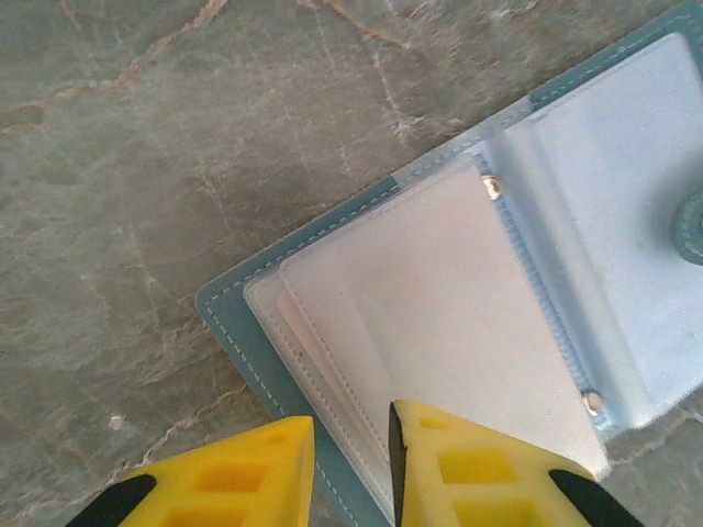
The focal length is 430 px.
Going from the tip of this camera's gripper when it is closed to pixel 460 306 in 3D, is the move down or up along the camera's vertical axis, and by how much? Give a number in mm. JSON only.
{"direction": "up", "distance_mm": 25}

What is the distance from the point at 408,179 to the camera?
113 mm

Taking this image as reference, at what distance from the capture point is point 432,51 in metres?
0.110

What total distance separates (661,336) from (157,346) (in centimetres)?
14.6

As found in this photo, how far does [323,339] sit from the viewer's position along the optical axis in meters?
0.101

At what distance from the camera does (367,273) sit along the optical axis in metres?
0.099

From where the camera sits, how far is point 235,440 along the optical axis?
0.075m

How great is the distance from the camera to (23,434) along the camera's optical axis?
0.341 ft

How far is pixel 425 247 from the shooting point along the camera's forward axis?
10.0 centimetres

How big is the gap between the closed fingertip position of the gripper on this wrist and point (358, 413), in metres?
0.011

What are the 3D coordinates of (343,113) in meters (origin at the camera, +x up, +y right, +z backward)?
(0.038, -0.001, -0.108)

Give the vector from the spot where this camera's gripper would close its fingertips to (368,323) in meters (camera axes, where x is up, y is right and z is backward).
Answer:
(0.021, 0.004, -0.007)

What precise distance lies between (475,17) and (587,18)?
0.109 feet

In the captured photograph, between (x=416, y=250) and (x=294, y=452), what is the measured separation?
5.1 centimetres

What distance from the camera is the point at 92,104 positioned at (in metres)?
0.097

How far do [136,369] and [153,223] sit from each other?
37mm

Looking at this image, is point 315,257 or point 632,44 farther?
point 632,44

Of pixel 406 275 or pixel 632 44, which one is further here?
pixel 632 44

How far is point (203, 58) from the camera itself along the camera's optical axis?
100 mm

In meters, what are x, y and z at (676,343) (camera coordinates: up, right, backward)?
(-0.024, 0.103, -0.133)

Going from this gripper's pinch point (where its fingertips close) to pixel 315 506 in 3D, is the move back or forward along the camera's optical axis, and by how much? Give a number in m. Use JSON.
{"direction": "forward", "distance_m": 0.027}

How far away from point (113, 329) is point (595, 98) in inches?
5.55

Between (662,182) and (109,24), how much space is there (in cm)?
15.1

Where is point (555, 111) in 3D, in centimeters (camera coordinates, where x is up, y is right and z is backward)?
(4.2, 5.7, -11.7)
